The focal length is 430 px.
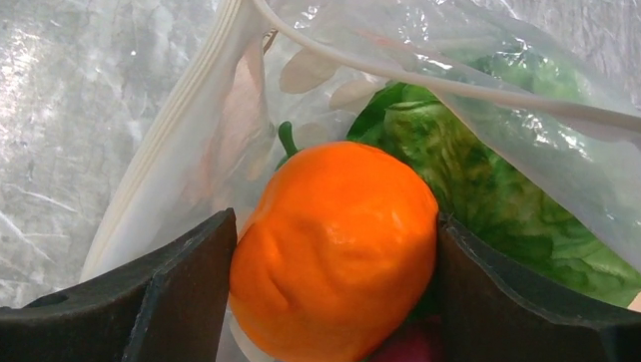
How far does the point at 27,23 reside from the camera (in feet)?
0.732

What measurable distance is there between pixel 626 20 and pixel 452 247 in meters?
0.429

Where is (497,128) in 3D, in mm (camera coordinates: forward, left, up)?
(137, -58, 17)

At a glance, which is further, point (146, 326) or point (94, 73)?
point (94, 73)

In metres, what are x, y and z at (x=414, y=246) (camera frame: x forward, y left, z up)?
(0.125, -0.028, -0.019)

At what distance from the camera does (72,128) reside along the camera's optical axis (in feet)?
0.738

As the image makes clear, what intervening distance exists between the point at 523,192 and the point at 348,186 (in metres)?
0.064

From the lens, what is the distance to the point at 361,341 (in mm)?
125

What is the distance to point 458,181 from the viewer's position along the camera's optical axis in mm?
158

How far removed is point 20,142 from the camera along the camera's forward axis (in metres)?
0.217

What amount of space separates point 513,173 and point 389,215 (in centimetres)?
5.4

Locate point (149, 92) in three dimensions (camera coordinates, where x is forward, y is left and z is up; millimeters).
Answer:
(240, 92, 48)

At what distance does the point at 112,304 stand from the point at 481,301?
69mm

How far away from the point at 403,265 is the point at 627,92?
0.391 m

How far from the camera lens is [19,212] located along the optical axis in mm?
214

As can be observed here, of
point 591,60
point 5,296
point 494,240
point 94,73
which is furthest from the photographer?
point 591,60

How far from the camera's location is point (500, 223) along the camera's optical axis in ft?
0.493

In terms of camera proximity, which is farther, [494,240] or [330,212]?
[494,240]

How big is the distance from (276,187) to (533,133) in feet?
0.274

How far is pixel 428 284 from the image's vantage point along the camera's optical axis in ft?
0.446

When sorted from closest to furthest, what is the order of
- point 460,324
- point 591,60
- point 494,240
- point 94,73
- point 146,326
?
point 146,326 → point 460,324 → point 494,240 → point 94,73 → point 591,60

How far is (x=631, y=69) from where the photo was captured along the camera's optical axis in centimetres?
39.4

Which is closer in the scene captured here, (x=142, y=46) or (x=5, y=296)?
(x=5, y=296)
